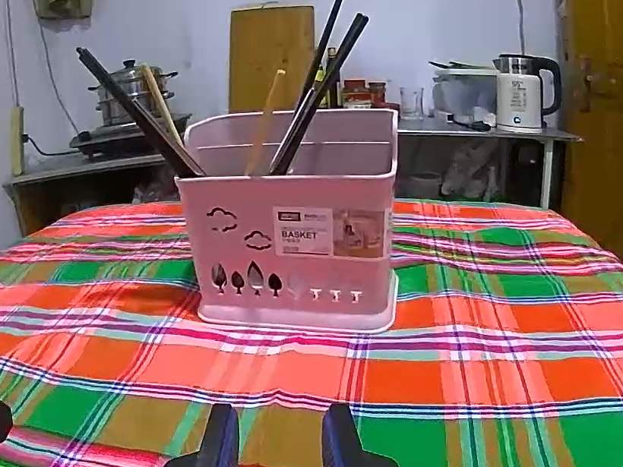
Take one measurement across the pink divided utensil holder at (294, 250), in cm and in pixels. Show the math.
Physical span ≈ 13.9 cm
Edges: (185, 220), (391, 221)
Span in the image = √((391 − 185)² + (221 − 220)²) = 206 px
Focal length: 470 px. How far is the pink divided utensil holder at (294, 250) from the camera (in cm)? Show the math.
Depth = focal length × physical span / span in the image = 470 × 13.9 / 206 = 31.7 cm
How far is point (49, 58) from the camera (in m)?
1.46
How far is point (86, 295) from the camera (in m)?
0.39
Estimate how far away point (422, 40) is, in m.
1.48
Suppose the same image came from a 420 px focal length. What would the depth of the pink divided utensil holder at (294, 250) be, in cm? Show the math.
Depth = focal length × physical span / span in the image = 420 × 13.9 / 206 = 28.3 cm
